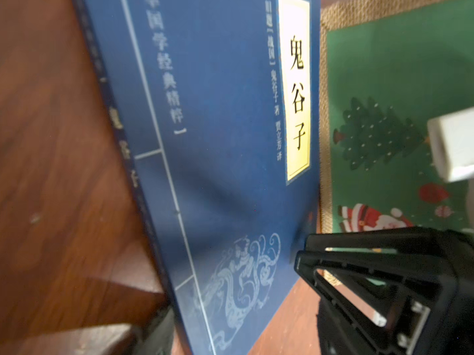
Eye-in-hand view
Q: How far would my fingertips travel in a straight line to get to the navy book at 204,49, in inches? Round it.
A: 4in
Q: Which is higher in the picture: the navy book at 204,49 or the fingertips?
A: the navy book at 204,49
